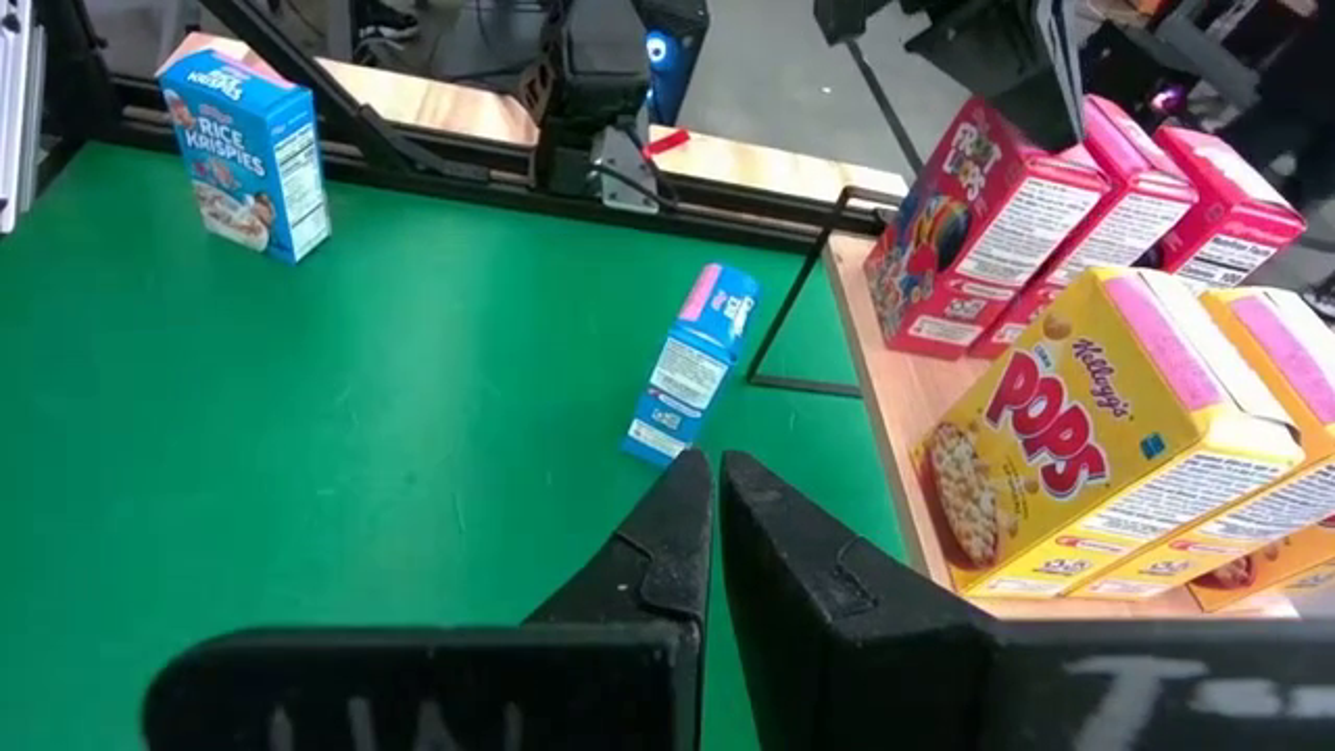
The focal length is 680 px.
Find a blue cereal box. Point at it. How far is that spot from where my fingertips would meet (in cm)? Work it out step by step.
Where the fingertips would meet: at (731, 488), depth ≈ 10.9 cm
Blue cereal box: at (243, 113), depth ≈ 40.1 cm
Ahead = object depth - fingertip depth = 40.1 - 10.9 = 29.2 cm
Right of the fingertips ≈ -26.3 cm
Down from the fingertips ≈ -17.3 cm
Straight-line distance = √(ahead² + right² + down²) = √(29.2² + (-26.3)² + (-17.3)²) = 42.9 cm
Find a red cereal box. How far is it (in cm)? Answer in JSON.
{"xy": [1244, 222], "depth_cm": 31.0}
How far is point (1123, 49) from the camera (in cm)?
268.6
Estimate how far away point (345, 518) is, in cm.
38.2
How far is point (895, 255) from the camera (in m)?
0.372
